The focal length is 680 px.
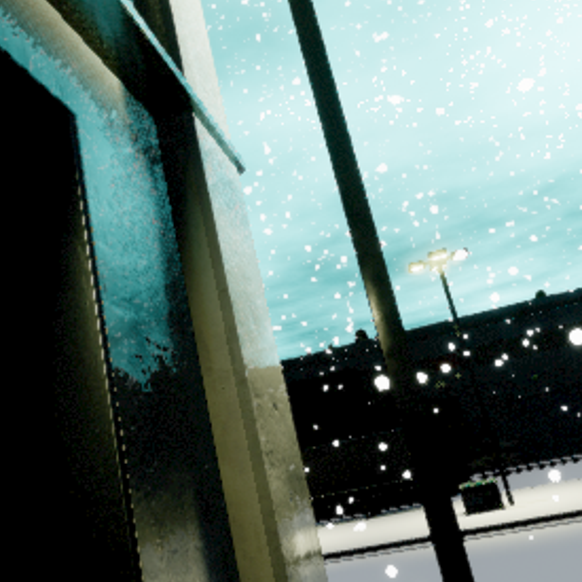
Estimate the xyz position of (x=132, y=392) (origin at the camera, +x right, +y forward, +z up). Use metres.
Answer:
(-0.60, 2.49, -0.38)

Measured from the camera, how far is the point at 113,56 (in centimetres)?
307

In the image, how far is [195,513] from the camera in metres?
2.80

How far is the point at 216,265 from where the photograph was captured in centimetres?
347

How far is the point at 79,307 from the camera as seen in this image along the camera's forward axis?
2.41 meters

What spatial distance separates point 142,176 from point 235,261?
0.79 metres

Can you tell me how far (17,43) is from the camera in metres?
2.28

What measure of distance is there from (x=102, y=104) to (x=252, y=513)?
199 cm

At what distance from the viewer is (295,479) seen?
3.81 meters

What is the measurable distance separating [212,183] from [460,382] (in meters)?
49.2

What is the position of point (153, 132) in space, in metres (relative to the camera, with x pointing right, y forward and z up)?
(-0.77, 3.62, 0.87)

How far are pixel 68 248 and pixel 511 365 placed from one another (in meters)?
50.8

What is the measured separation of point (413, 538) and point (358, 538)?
11.2ft

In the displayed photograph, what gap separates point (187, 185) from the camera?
3.58m

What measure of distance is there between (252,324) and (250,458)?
827 millimetres

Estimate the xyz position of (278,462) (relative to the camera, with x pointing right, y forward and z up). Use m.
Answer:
(-0.09, 3.53, -0.88)

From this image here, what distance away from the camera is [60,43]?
2.66m

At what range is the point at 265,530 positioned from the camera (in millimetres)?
3147
